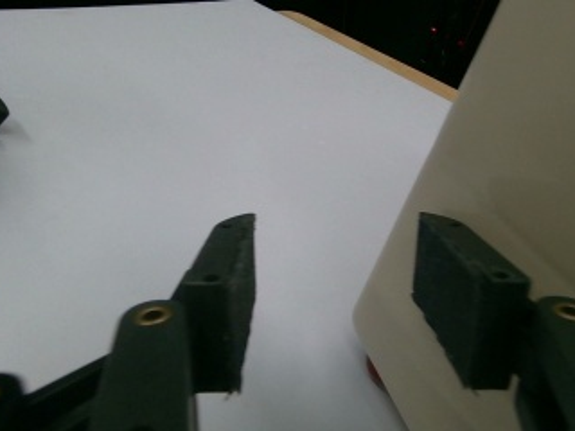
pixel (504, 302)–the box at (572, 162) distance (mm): 30
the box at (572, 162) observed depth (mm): 71
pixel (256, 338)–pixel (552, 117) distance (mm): 135
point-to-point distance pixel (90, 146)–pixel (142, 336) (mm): 218
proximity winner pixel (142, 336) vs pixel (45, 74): pixel (142, 336)
